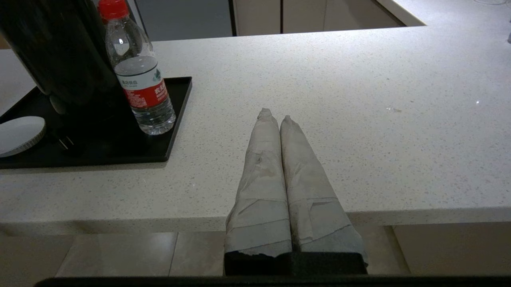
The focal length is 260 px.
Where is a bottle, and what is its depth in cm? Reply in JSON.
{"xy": [133, 62], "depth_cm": 35.2}
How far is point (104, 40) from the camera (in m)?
0.402
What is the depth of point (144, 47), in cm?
34.9
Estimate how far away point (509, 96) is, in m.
0.462
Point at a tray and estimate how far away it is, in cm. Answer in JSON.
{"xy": [117, 144], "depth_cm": 41.4}
